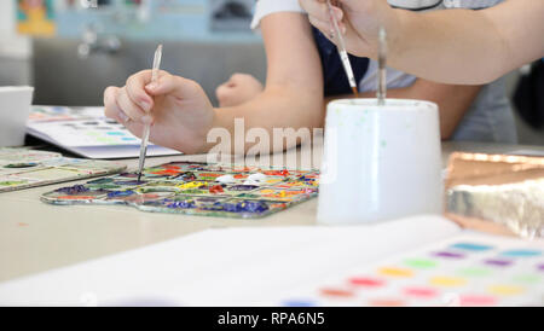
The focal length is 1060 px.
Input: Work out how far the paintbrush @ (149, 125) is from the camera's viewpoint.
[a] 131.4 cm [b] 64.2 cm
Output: a
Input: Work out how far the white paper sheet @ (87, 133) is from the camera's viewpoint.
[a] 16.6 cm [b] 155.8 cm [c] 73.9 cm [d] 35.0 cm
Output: b
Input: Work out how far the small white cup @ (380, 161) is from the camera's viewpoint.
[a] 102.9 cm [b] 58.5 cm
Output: a
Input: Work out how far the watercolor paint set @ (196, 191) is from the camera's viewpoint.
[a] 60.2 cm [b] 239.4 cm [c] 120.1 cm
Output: c
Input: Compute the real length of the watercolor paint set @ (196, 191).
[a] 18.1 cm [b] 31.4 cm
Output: b
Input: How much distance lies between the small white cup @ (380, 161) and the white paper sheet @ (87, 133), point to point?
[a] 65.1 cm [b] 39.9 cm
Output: a
